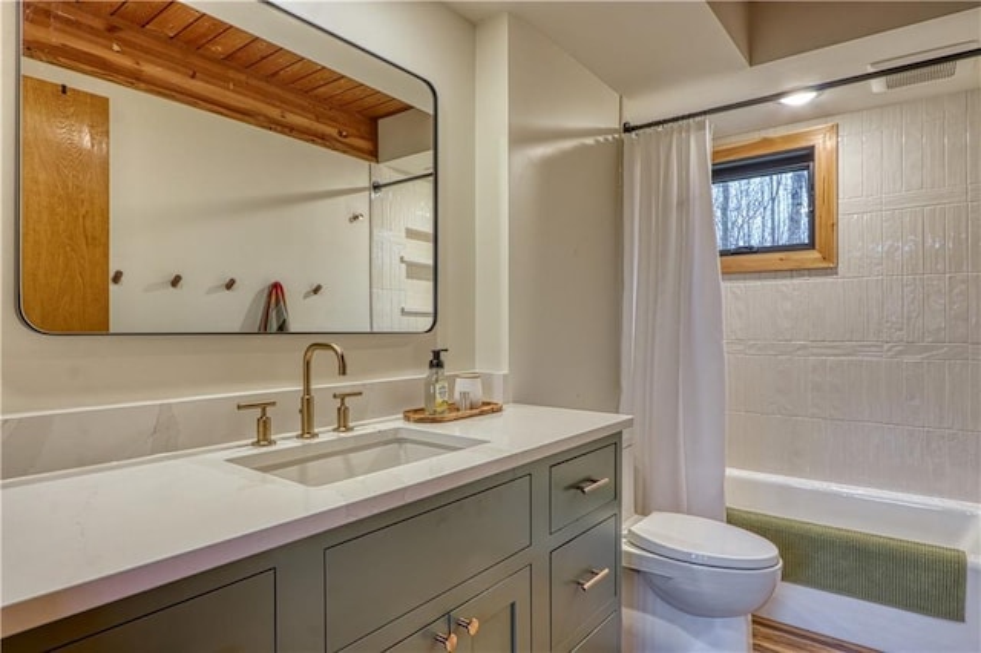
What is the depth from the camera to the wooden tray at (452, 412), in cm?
157.3
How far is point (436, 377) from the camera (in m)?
1.559
